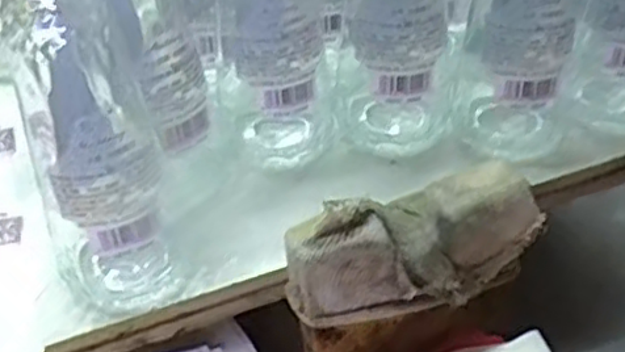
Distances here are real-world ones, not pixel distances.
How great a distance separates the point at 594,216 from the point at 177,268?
1.237ft

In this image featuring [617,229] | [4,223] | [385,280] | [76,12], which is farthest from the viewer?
[617,229]

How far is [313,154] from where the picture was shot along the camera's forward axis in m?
0.46

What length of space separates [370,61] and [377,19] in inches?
0.99

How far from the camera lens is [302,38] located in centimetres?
41.2

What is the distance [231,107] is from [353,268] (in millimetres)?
125

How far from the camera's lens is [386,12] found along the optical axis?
1.354 ft

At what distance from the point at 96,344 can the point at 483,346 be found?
0.674 feet

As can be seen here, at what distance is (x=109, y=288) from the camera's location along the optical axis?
1.296ft

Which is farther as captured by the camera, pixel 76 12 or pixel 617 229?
pixel 617 229

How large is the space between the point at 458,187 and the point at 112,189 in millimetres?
170

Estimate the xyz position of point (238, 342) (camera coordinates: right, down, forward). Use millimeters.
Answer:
(-46, 104, 496)

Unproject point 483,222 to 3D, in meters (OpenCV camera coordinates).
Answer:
(0.086, 0.023, 0.401)

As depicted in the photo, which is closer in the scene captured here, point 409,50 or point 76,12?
point 76,12

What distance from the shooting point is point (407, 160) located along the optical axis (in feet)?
1.54

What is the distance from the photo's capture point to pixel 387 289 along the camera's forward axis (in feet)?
1.30

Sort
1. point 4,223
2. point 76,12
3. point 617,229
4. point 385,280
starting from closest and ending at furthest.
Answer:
point 76,12, point 385,280, point 4,223, point 617,229

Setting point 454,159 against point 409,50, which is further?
point 454,159

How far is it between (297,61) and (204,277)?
121mm

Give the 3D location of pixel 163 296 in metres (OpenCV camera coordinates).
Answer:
(-0.073, 0.059, 0.391)

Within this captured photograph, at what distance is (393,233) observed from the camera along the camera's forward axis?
39.7 centimetres

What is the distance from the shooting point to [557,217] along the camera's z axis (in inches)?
25.03

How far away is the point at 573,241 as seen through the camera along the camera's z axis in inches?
24.99
